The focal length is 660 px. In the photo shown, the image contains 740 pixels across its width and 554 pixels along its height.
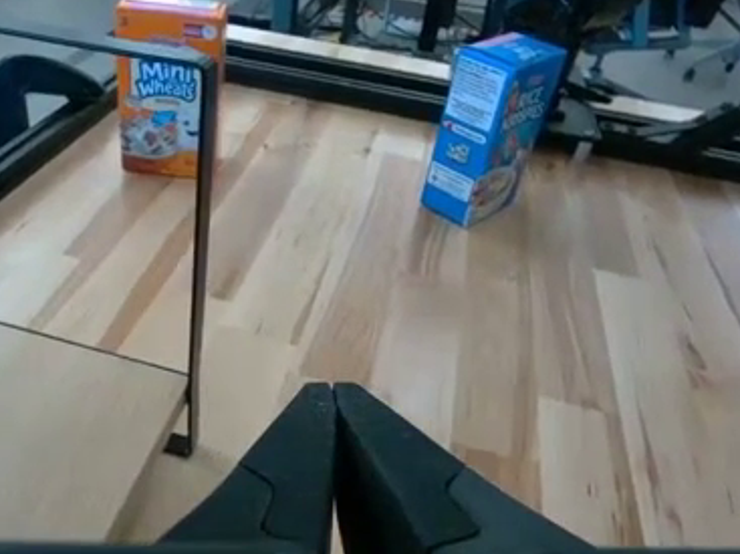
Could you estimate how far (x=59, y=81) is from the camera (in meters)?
0.520

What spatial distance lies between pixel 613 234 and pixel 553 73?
5.25 inches

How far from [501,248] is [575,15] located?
0.223m

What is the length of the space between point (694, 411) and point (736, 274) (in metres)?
0.173

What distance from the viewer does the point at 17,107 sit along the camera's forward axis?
528 millimetres

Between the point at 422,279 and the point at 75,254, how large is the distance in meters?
0.224

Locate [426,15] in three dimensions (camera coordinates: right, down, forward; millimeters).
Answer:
(217, -1057, 2732)

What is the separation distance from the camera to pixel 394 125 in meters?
0.637

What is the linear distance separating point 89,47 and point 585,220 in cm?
43.1

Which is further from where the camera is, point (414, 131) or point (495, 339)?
point (414, 131)

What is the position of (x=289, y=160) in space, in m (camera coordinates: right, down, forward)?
(-0.069, -0.097, 0.545)

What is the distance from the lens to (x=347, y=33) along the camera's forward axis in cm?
245.0

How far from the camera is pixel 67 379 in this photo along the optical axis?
254mm

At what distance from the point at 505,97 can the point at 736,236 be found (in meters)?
0.250

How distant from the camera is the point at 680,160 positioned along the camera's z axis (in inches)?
25.39

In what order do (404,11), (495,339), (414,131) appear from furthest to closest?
1. (404,11)
2. (414,131)
3. (495,339)

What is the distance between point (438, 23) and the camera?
8.974 feet

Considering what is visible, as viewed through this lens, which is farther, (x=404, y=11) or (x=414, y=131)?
(x=404, y=11)

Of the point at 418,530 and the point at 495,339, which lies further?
the point at 495,339

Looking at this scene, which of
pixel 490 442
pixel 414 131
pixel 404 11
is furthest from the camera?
pixel 404 11

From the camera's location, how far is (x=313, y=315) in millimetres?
389

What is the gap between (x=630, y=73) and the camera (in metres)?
3.499

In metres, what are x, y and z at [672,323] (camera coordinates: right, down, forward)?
(0.191, 0.030, 0.447)
